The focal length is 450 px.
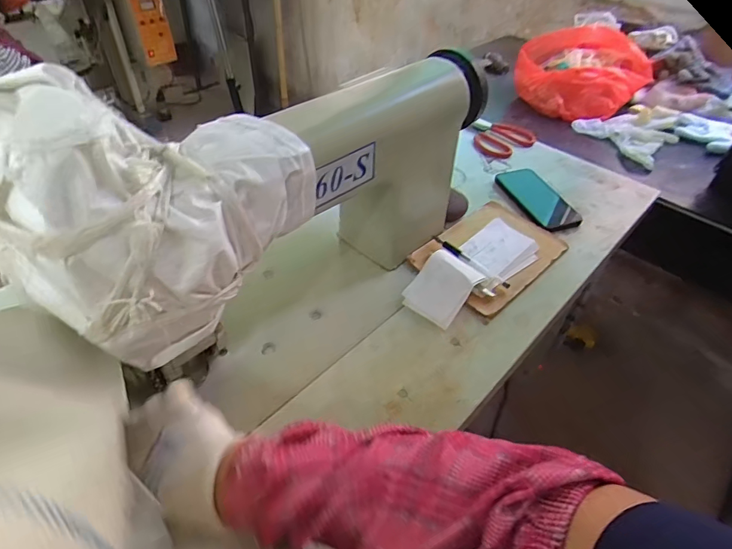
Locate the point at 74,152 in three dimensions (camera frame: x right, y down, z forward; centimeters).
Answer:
(-18.8, -7.8, 29.1)

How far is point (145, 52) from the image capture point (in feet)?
6.836

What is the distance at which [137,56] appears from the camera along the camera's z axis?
7.038ft

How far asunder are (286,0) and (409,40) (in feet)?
2.355

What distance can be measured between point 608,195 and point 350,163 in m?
0.538

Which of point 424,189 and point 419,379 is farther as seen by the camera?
point 424,189

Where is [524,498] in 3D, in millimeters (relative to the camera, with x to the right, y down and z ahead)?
(93, 131, 264)

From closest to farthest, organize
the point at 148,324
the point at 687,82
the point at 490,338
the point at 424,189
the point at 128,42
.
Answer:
1. the point at 148,324
2. the point at 490,338
3. the point at 424,189
4. the point at 687,82
5. the point at 128,42

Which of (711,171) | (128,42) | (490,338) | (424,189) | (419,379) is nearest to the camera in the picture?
(419,379)

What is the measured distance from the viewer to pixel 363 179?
48.4cm

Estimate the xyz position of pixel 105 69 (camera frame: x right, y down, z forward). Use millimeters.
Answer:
(-1322, -1040, 2291)

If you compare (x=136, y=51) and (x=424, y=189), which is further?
(x=136, y=51)

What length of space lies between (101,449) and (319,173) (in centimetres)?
28.3

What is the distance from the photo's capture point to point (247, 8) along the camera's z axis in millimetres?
2085

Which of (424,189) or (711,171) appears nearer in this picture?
(424,189)

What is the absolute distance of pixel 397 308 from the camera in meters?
0.579

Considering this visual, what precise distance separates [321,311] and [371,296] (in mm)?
67

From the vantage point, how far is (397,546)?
11.39 inches

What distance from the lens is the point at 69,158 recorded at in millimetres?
289

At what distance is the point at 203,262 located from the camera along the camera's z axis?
1.159 ft

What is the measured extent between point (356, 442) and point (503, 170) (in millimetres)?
648

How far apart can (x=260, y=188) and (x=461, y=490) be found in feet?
0.910

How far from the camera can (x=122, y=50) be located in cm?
212.8
